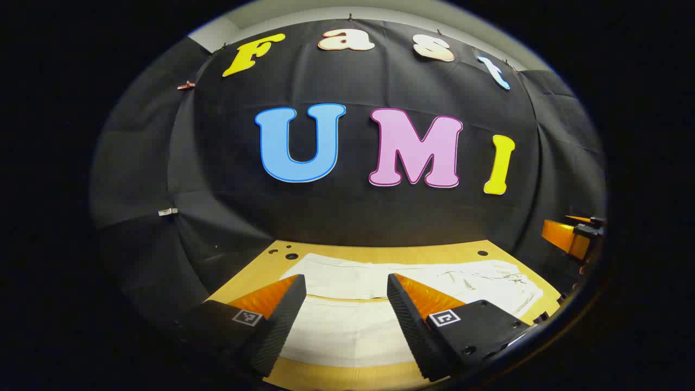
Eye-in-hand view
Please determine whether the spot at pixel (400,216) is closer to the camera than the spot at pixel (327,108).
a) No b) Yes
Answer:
a
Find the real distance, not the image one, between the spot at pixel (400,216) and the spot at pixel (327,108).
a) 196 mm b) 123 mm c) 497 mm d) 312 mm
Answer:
c
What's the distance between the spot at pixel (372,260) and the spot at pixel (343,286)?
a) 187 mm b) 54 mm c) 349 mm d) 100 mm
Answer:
a
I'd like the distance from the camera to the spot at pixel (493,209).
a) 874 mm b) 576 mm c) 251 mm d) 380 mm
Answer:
b
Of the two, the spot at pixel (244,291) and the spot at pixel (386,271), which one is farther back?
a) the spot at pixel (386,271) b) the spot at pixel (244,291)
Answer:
a
